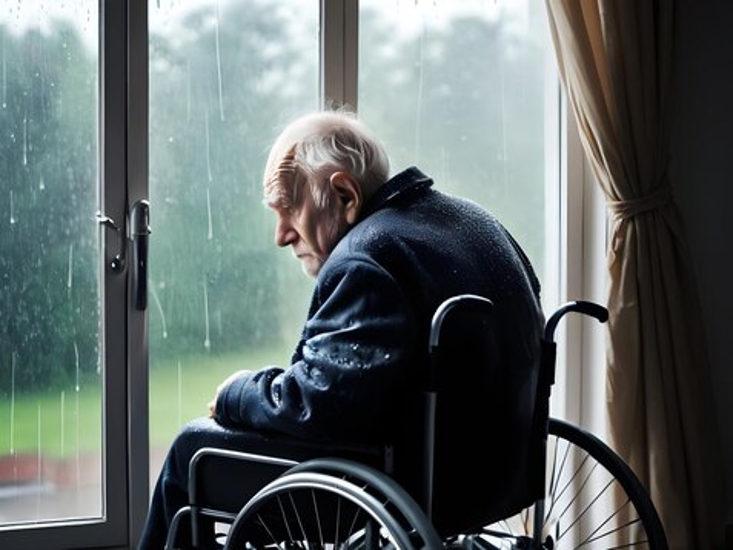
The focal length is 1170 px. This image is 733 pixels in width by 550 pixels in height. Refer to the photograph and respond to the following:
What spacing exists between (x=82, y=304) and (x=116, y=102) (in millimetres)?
483

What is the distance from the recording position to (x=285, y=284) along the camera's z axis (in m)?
2.95

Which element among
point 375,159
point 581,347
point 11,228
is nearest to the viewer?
point 375,159

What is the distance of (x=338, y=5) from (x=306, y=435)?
1.36 m

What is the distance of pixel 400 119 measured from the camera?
3029 millimetres

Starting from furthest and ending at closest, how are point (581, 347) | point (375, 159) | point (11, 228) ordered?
point (581, 347) > point (11, 228) > point (375, 159)

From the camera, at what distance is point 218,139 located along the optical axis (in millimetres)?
2861

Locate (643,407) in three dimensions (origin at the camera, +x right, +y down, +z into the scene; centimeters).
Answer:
(71, 34, 299)

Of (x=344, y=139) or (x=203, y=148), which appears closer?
(x=344, y=139)

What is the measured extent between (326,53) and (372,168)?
0.82 metres

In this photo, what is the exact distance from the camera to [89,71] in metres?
2.73

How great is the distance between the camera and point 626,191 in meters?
2.99

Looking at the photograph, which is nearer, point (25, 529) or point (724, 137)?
point (25, 529)

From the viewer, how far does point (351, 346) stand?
6.15 ft

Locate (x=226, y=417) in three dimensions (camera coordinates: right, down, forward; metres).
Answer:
(-0.25, 0.25, 2.05)

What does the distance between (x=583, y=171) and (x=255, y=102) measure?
0.91 meters

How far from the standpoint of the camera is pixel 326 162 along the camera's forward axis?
2.16 m

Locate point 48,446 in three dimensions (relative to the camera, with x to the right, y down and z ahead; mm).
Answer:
(-753, 405, 2766)

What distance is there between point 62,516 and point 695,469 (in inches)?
62.5

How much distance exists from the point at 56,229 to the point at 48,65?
380mm

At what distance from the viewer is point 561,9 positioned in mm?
2907

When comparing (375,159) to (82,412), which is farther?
(82,412)

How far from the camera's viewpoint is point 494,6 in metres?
3.10
